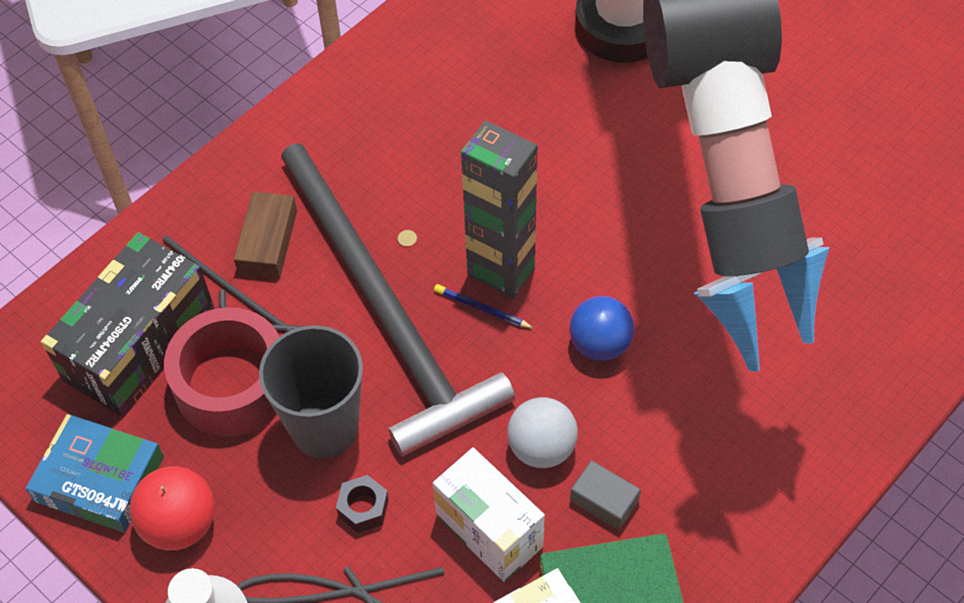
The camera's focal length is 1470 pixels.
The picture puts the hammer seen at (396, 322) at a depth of 1.30 meters.
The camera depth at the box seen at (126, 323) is 1.25 meters.
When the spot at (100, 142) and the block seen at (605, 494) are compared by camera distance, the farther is the spot at (100, 142).
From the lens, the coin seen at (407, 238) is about 1.37 meters away.
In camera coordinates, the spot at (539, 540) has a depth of 1.19 meters.
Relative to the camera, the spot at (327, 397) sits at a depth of 1.28 meters.
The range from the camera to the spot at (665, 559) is 1.18 meters.
